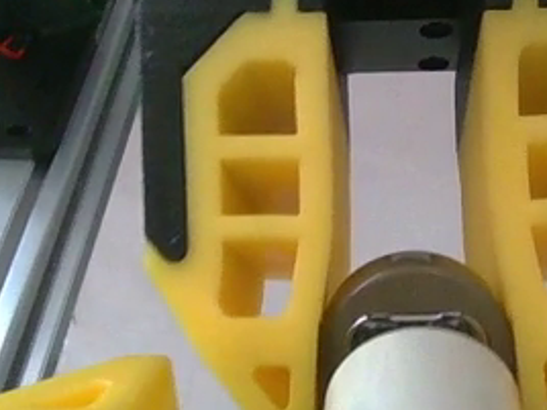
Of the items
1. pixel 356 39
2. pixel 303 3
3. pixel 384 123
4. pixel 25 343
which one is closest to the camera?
pixel 303 3

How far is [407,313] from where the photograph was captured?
95 mm

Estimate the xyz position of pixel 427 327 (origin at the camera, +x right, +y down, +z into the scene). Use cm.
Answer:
(1.7, 1.4, 9.1)

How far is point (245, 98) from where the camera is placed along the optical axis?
11.1cm

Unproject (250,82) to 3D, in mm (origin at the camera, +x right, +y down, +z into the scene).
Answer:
(-3, -17, 109)

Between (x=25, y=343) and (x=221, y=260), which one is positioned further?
(x=25, y=343)

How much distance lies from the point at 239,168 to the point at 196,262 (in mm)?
13

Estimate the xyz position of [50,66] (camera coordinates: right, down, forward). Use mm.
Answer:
(-113, -71, 416)

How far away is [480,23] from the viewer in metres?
0.104

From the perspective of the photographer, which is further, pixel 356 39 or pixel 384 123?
pixel 384 123

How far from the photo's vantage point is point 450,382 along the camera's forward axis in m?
0.076

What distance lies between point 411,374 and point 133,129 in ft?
1.099

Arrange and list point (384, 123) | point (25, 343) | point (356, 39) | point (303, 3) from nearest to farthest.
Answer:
point (303, 3) < point (356, 39) < point (25, 343) < point (384, 123)

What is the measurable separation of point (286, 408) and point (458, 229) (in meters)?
0.252

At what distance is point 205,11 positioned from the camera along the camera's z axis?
109 millimetres

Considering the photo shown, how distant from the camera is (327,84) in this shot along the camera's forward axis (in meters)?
0.106

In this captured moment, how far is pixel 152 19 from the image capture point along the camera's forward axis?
11.0 cm

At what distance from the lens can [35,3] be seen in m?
0.408

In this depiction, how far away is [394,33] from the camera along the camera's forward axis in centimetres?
14.2

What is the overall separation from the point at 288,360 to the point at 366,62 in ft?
0.221

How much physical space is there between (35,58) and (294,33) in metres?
0.342

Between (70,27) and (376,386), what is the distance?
38.5 centimetres

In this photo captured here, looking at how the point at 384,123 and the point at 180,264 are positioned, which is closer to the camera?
the point at 180,264
